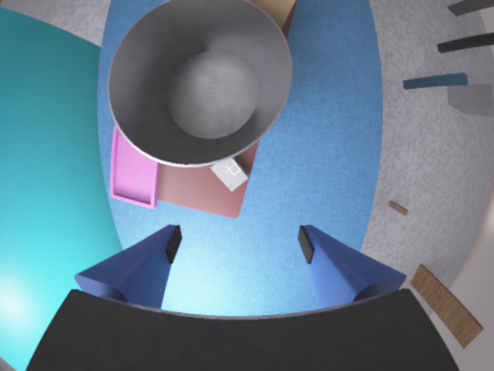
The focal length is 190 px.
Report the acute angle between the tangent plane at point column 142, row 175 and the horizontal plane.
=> 0°
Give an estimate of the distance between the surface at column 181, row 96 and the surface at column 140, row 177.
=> 18 cm
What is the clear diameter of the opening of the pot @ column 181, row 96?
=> 21 cm
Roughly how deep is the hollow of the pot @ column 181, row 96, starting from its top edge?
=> 16 cm
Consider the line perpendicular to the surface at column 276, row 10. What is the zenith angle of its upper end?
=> 90°
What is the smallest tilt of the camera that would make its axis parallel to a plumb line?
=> 17°
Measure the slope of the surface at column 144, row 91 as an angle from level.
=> 83°
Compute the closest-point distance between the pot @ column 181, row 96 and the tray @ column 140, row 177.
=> 2 cm
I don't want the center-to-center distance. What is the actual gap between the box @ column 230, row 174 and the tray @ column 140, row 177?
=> 10 cm
